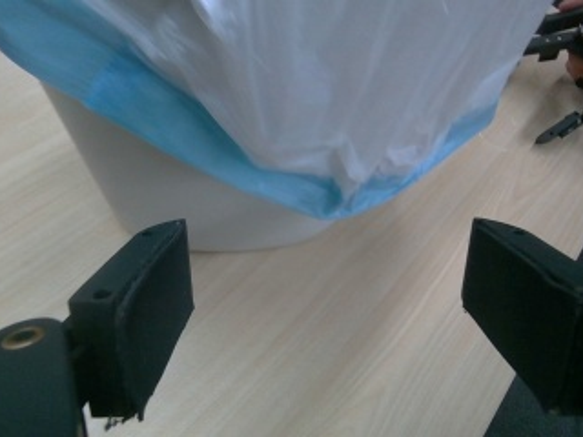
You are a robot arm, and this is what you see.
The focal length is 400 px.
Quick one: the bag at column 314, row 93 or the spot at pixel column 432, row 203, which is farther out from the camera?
spot at pixel column 432, row 203
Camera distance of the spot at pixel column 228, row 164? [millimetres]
149
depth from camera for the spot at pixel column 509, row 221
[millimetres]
352
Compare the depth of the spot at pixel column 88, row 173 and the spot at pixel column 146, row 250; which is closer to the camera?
spot at pixel column 146, row 250
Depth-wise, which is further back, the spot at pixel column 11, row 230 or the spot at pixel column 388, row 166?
spot at pixel column 11, row 230
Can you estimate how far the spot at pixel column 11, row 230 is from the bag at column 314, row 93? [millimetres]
250
